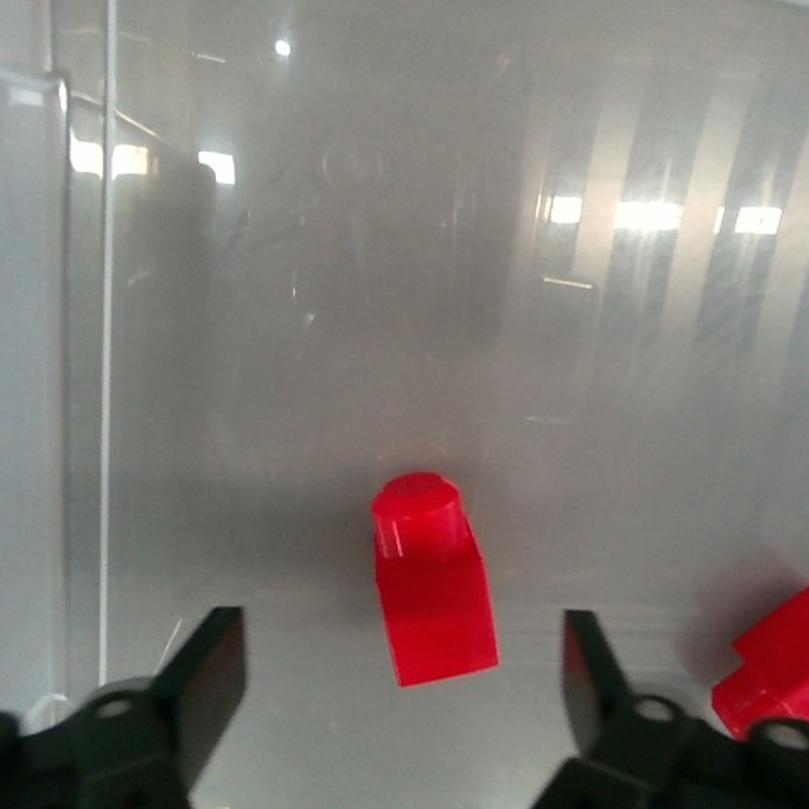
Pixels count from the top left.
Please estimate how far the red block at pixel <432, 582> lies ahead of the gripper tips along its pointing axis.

0.021 m.

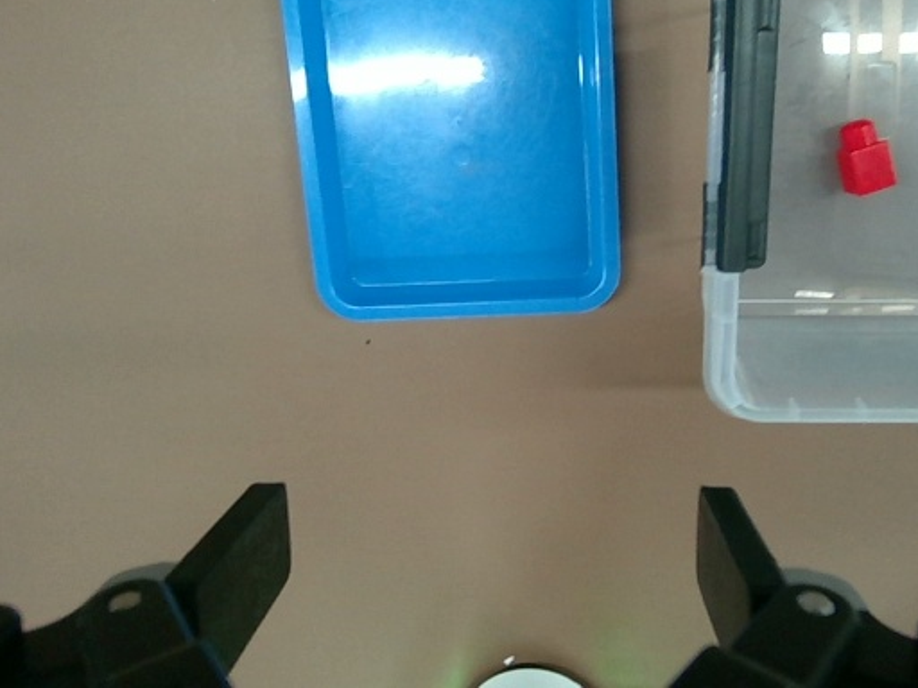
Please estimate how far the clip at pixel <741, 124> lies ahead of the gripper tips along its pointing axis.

0.266 m.

